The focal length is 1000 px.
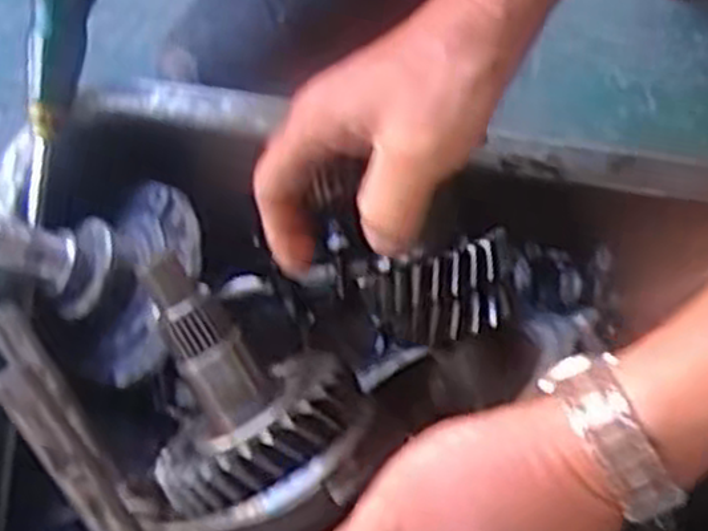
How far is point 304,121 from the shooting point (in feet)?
1.322

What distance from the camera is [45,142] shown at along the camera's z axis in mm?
516

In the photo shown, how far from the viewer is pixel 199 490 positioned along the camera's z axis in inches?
15.68

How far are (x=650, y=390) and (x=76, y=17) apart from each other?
35.2 centimetres

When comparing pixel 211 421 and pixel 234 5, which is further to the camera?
pixel 234 5

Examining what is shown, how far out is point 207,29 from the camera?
63.3 cm

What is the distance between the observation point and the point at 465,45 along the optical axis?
37.5cm

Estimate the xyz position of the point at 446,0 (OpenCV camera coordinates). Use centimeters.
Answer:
(3.6, -10.4, 38.7)

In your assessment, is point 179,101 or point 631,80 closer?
point 179,101

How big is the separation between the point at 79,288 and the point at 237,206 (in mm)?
199

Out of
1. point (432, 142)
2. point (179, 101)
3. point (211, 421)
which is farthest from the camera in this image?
point (179, 101)

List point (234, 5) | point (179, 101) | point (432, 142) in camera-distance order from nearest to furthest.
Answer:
point (432, 142)
point (179, 101)
point (234, 5)

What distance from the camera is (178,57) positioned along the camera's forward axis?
0.631m

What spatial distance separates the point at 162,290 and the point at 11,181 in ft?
0.524

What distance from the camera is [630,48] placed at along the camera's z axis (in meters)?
0.672

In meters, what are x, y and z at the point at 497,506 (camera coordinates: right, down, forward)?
(0.047, 0.079, 0.341)

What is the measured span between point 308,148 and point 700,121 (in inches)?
14.01

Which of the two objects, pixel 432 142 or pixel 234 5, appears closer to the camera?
pixel 432 142

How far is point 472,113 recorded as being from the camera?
0.376 metres

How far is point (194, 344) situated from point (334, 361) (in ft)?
0.196

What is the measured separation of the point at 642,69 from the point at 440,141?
0.348 meters

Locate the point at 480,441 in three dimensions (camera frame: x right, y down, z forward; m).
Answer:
(0.043, 0.060, 0.354)

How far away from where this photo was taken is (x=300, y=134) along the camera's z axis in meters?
0.403
